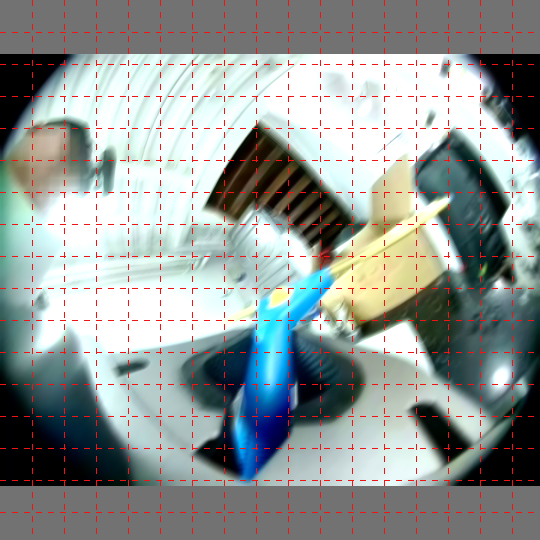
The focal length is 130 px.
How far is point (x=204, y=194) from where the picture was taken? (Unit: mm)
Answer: around 1344 millimetres
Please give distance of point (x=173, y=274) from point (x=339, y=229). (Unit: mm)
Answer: around 3231 millimetres
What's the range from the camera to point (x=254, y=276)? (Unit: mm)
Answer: around 1118 millimetres
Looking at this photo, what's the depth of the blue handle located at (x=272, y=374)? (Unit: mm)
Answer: around 76 millimetres
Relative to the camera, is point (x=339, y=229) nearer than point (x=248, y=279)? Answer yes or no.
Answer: no
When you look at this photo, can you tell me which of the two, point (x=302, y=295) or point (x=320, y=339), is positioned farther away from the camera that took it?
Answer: point (x=302, y=295)
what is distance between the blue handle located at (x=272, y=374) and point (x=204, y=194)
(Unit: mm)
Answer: around 1784 millimetres
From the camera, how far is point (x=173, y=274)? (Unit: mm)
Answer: around 2022 millimetres
